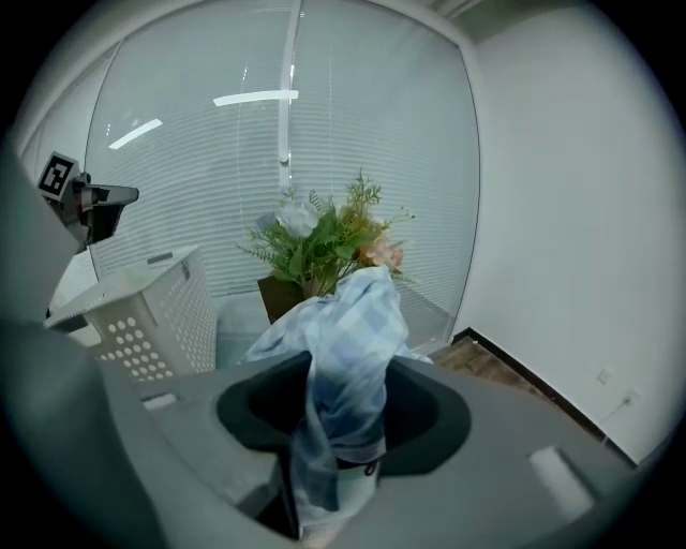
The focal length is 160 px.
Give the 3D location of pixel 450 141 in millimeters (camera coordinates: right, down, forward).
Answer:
(570, -712, 633)

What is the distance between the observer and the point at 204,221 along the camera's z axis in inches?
18.85

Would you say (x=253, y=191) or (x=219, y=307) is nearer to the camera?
(x=219, y=307)

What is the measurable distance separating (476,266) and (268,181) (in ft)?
4.324

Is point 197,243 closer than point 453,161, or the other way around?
point 197,243

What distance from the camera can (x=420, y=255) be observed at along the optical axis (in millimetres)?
802

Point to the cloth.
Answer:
[348, 344]

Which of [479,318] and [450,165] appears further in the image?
[479,318]

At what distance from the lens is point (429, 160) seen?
64.2 cm

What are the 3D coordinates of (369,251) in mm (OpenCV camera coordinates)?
(32, -28, 209)

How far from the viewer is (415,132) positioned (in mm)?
576

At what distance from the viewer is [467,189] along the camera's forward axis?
76.4 cm

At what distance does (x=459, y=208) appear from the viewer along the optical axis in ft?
2.579

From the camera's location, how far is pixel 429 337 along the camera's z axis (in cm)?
108.5

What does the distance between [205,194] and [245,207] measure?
171mm

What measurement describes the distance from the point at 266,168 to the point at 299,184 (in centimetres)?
13.8

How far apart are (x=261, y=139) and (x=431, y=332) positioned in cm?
146.2

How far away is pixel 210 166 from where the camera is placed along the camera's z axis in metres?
0.422
